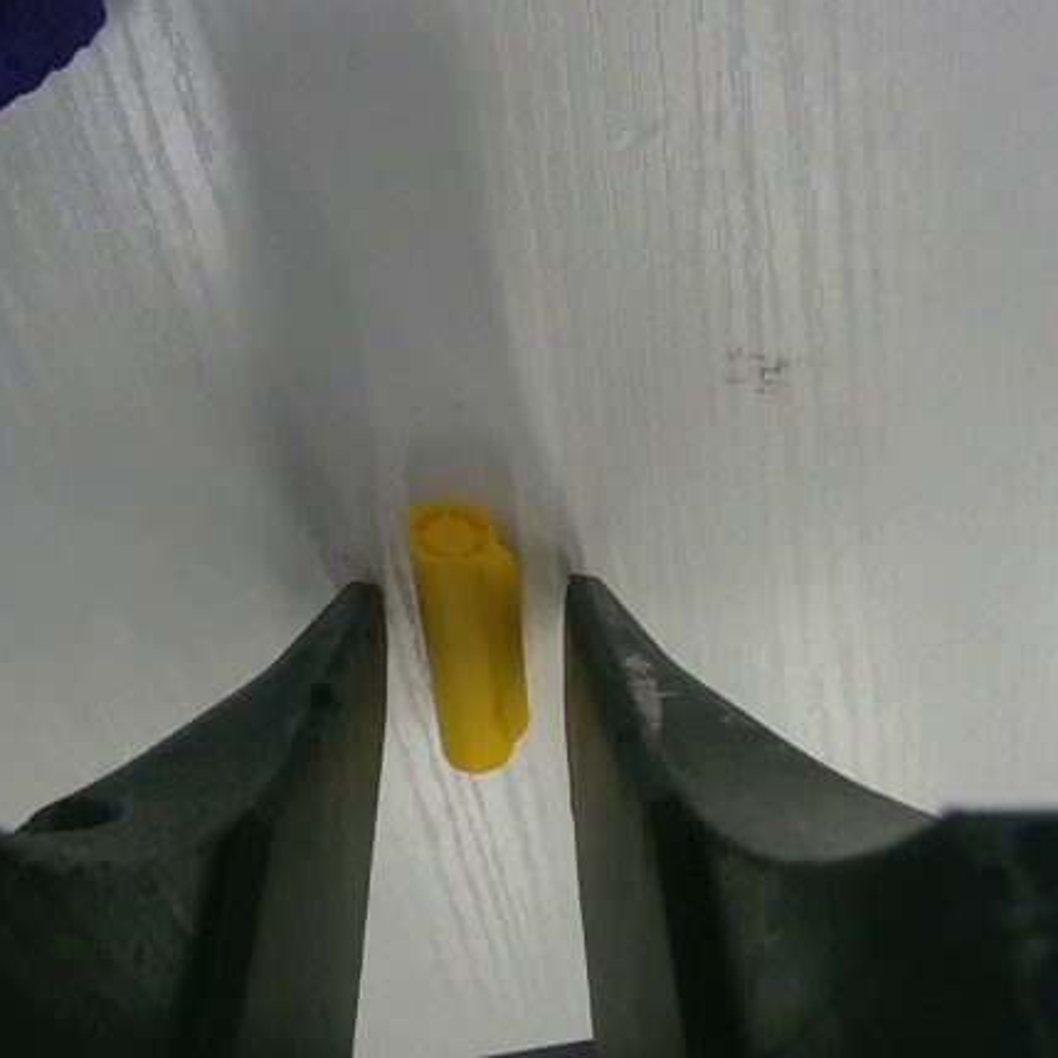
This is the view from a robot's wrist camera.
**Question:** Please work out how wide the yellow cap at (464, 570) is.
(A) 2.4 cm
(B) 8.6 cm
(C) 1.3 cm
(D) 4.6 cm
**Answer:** C

